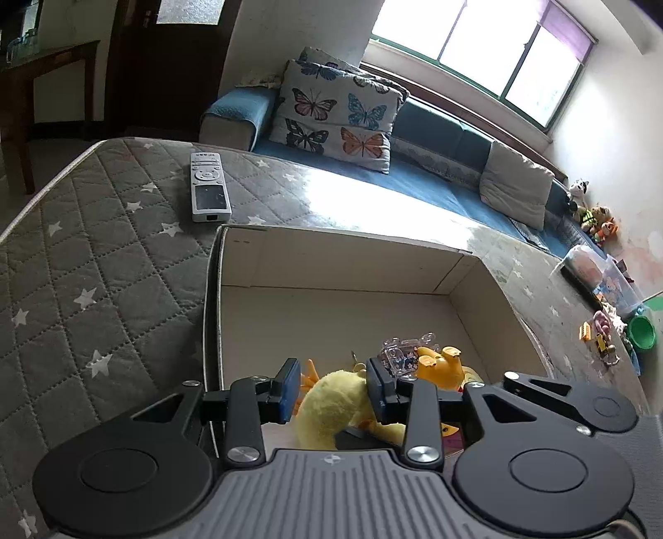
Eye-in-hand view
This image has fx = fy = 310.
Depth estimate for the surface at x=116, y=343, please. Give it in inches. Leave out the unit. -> 7.6
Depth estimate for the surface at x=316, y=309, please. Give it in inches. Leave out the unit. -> 10.9
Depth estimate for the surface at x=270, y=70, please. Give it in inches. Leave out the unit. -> 54.9
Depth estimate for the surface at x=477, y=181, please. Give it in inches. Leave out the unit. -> 70.4
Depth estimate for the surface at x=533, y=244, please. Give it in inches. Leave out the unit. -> 63.0
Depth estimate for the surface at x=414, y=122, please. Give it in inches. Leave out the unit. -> 61.8
